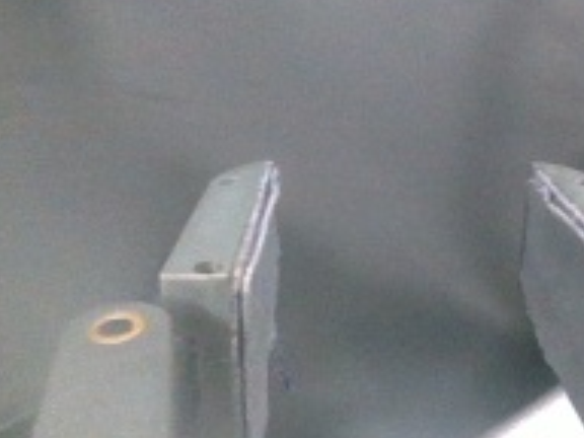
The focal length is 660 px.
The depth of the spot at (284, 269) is 14.2 cm.
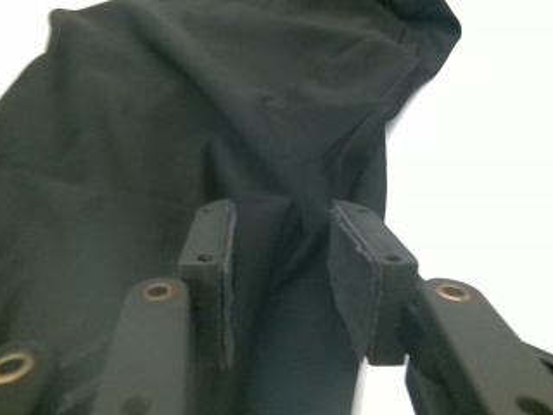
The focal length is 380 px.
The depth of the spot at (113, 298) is 15.1 cm.
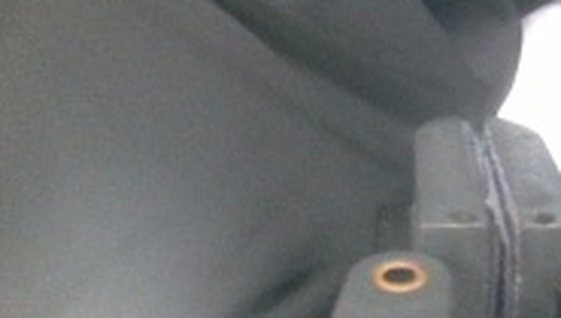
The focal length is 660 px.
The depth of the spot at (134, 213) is 11.7 cm.
